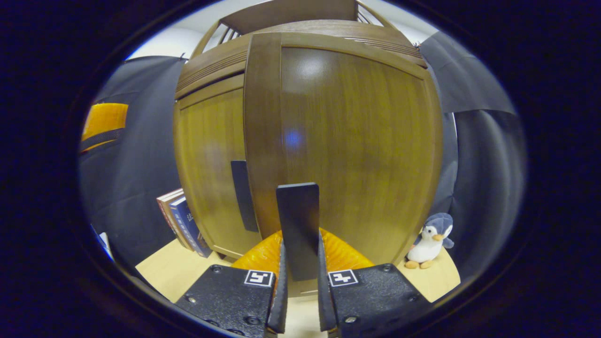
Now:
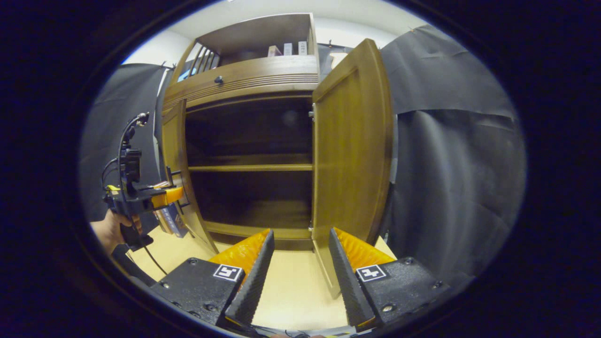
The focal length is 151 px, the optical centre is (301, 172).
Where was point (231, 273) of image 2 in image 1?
on the gripper
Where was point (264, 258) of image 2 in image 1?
on the gripper
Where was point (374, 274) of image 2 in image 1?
on the gripper
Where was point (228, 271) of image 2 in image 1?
on the gripper
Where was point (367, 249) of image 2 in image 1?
on the gripper
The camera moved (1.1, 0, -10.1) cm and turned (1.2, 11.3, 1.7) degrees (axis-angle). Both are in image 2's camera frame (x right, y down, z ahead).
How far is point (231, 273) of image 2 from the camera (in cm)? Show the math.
Same point in image 1: it moves with the camera, so can't triangulate
Depth ≈ 6.1 cm
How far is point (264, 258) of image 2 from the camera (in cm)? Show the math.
Same point in image 1: it moves with the camera, so can't triangulate
Depth ≈ 9.9 cm
